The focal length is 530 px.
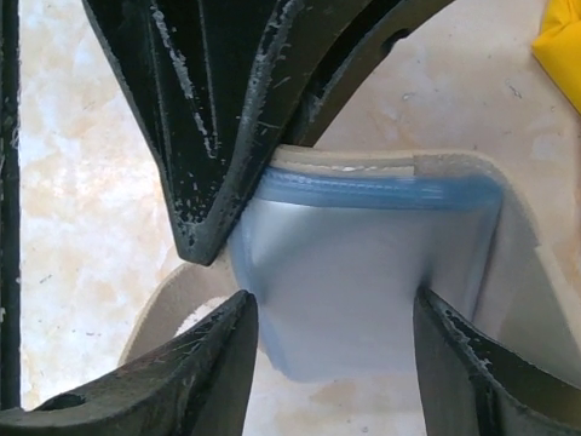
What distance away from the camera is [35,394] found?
247 mm

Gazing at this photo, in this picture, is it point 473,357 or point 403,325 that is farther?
point 403,325

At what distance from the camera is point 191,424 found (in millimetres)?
83

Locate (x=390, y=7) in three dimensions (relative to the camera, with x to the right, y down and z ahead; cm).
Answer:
(2.0, -4.3, 10.5)

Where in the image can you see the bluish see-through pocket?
[369, 275]

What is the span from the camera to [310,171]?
124mm

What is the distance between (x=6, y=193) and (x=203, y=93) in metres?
0.164

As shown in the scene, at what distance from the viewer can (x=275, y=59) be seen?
0.335ft

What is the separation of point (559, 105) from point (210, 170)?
18.9cm

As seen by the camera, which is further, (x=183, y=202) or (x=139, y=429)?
(x=183, y=202)

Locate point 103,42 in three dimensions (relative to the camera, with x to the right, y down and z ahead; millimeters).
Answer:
(-45, -43, 134)

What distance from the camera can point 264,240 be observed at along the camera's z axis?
0.137 metres

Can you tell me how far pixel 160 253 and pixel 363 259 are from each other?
135 mm

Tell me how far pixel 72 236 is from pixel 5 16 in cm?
10.4

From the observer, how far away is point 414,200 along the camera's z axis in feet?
0.393

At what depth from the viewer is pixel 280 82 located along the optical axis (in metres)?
0.108

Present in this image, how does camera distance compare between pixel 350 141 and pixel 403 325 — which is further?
pixel 350 141

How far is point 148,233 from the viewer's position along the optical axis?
0.247m
